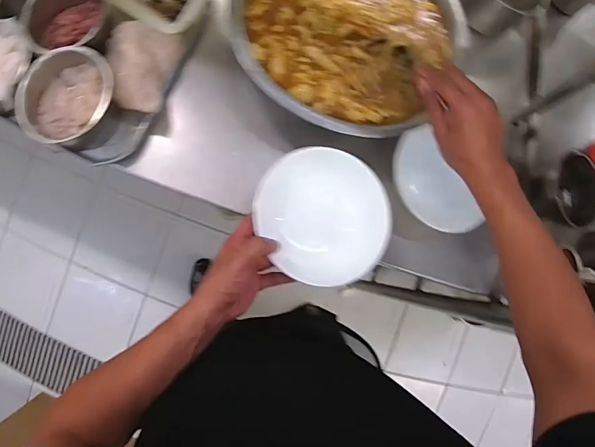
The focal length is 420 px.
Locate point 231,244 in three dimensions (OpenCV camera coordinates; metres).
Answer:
(-0.080, 0.027, 0.506)

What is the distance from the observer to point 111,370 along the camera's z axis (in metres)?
0.40

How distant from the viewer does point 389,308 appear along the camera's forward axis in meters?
1.52

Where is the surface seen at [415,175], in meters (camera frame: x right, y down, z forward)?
(0.167, -0.065, 0.574)

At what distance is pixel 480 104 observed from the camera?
38.3 centimetres

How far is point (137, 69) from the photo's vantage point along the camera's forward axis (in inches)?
19.65

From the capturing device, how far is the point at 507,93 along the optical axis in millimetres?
691

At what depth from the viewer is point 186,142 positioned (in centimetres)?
60.9

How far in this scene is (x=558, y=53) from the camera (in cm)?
70.5

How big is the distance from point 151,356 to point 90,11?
525 mm

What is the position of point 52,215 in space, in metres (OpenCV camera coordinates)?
(-0.886, -0.005, 1.344)

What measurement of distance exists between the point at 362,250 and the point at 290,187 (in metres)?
0.12

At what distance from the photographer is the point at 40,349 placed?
1.34 meters

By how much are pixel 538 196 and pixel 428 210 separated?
292 millimetres

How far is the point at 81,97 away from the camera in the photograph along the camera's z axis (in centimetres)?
52.0
